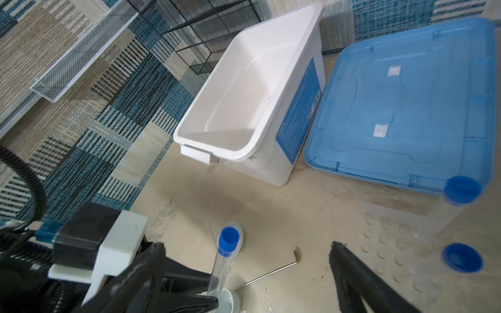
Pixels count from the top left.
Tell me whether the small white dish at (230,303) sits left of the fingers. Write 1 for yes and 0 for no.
1

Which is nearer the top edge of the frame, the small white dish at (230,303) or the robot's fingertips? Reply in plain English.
The robot's fingertips are closer to the top edge than the small white dish at (230,303).

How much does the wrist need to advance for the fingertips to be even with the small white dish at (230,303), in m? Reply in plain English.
The forward distance from the fingertips along the approach axis to the small white dish at (230,303) is 0.104 metres.

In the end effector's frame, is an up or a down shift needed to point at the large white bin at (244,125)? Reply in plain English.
For pointing at the large white bin at (244,125), the required vertical shift in the gripper's own frame is down.

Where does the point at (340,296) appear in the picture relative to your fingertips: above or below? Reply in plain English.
In the picture, the point at (340,296) is below the fingertips.

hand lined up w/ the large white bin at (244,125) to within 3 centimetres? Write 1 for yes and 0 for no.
0

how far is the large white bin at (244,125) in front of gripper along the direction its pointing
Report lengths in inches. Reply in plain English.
The fingertips would come level with the large white bin at (244,125) after a forward move of 16.9 inches.

